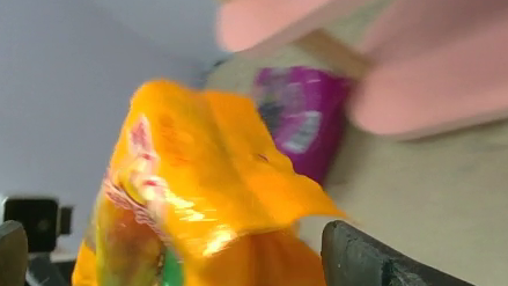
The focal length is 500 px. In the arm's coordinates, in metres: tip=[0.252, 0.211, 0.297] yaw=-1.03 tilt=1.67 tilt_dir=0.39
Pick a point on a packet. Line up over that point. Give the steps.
Packet: pixel (196, 259)
Spot straight below the gripper: (252, 265)
Error right in the picture ~ -0.013 m
Error up in the picture ~ 0.005 m
Picture right, in the arm's axes = (cos(yaw), sin(yaw)) = (cos(-1.03), sin(-1.03)) = (0.515, -0.857)
Picture up, in the arm's axes = (-sin(yaw), cos(yaw)) = (0.857, 0.515)
Move = error right * picture right + error up * picture up = -0.013 * (0.515, -0.857) + 0.005 * (0.857, 0.515) = (-0.002, 0.014) m
New position = tip + move = (0.252, 0.211) + (-0.002, 0.014) = (0.250, 0.225) m
Distance to move = sqrt((-0.002)**2 + 0.014**2) = 0.014 m
Lined up before moving (within 0.02 m)? 0.014 < 0.02, so yes
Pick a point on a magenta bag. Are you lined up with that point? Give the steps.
Magenta bag: pixel (301, 94)
Spot straight below the gripper: (252, 265)
Error right in the picture ~ -0.079 m, ignoring height (the point only appears right of the landing spot because of the viewpoint)
Error up in the picture ~ 0.365 m
Picture right, in the arm's axes = (cos(yaw), sin(yaw)) = (cos(-1.03), sin(-1.03)) = (0.515, -0.857)
Picture up, in the arm's axes = (-sin(yaw), cos(yaw)) = (0.857, 0.515)
Move = error right * picture right + error up * picture up = -0.079 * (0.515, -0.857) + 0.365 * (0.857, 0.515) = (0.272, 0.256) m
New position = tip + move = (0.252, 0.211) + (0.272, 0.256) = (0.524, 0.467) m
Distance to move = sqrt(0.272**2 + 0.256**2) = 0.374 m
Lined up (within 0.02 m)? 0.374 >= 0.02, so no
